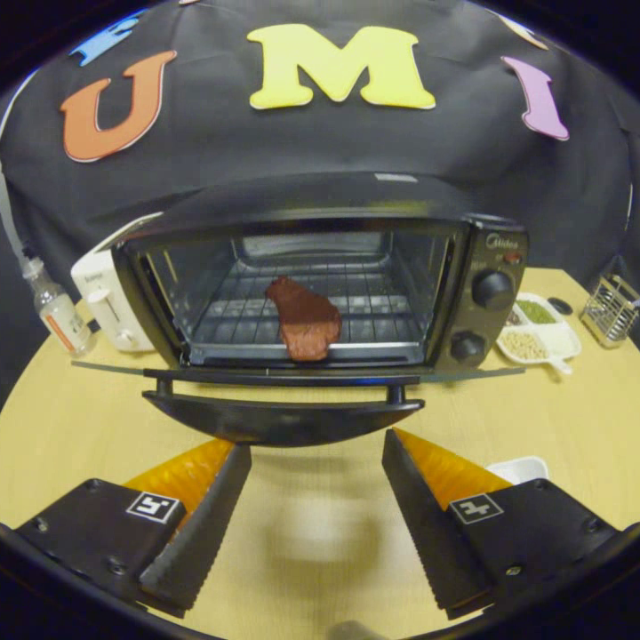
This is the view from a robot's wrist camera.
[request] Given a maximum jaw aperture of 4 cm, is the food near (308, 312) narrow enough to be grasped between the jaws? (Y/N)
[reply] N
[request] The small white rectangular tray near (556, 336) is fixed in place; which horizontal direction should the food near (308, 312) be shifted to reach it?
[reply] right
